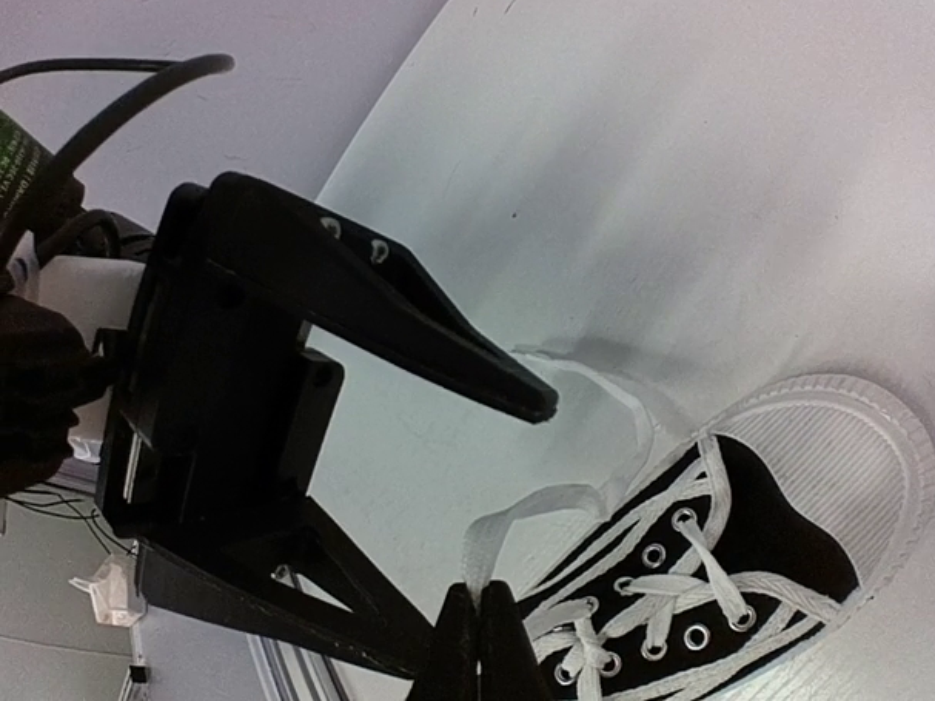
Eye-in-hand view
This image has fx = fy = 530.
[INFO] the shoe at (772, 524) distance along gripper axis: 0.039 meters
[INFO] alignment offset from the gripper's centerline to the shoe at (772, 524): Right 0.089 meters; down 0.030 meters
